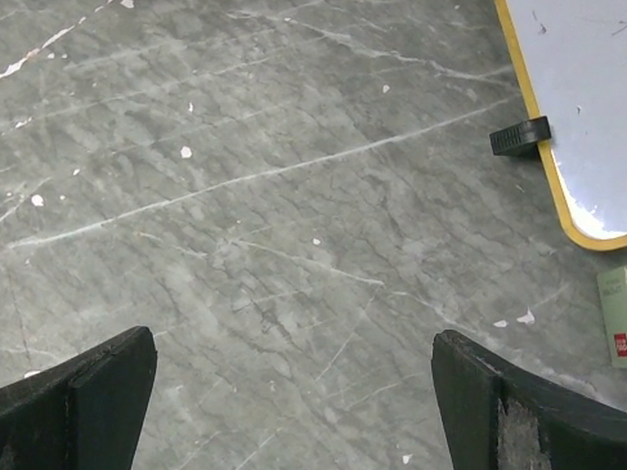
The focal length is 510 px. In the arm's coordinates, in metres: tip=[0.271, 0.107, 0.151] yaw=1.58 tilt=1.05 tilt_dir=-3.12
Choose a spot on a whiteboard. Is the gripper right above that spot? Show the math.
Whiteboard: at (612, 88)
Where the gripper would land: (309, 348)
Error right in the picture ~ 0.161 m
Error up in the picture ~ 0.138 m
Picture right, in the arm's axes = (cos(yaw), sin(yaw)) = (cos(1.58), sin(1.58)) = (-0.009, 1.000)
Picture up, in the arm's axes = (-sin(yaw), cos(yaw)) = (-1.000, -0.009)
Move = error right * picture right + error up * picture up = 0.161 * (-0.009, 1.000) + 0.138 * (-1.000, -0.009) = (-0.139, 0.160) m
Goal = tip + move = (0.271, 0.107) + (-0.139, 0.160) = (0.132, 0.267) m
Length of the move = sqrt((-0.139)**2 + 0.160**2) = 0.212 m
Lined up (within 0.02 m)? 0.212 >= 0.02, so no
